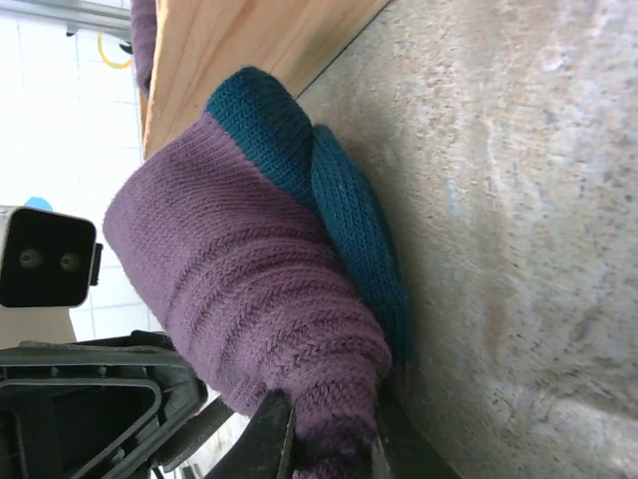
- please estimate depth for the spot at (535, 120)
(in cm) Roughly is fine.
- It's roughly 6 centimeters from the lens.
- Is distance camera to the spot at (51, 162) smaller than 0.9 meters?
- yes
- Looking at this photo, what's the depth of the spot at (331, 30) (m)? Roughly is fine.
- Close to 0.10 meters.
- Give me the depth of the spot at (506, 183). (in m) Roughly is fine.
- It's 0.07 meters away.
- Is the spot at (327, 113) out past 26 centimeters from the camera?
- no
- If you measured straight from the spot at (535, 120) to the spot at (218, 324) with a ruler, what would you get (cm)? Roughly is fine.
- Estimated: 7 centimeters.
